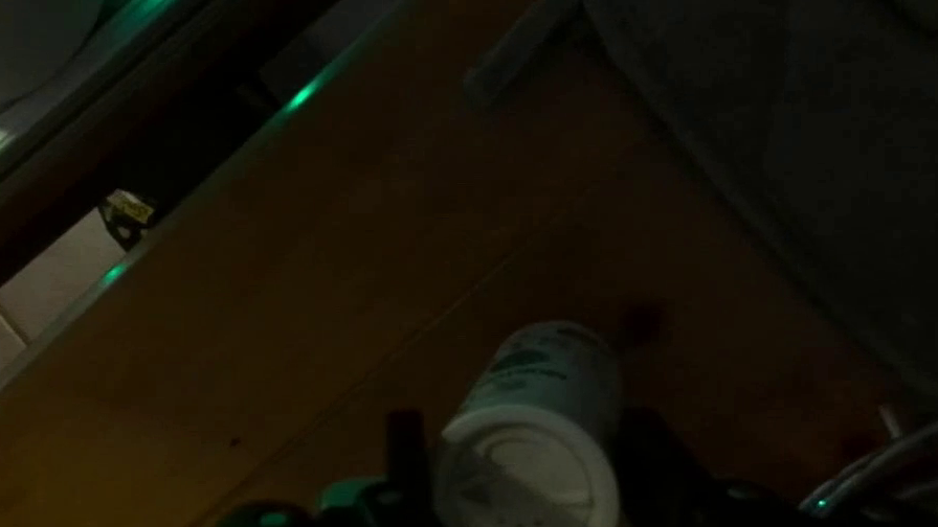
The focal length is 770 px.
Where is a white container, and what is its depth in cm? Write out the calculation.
Pixel: (523, 479)
Edge pixels: (442, 454), (606, 456)
Size in pixels = √((606 − 442)² + (456 − 454)²) = 164 px
Real size ≈ 3.3 cm
Depth = focal length × real size / size in pixels = 770 × 3.3 / 164 = 15.5 cm
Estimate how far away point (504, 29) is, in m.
0.232
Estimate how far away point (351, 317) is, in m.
0.248
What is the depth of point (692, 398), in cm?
24.0
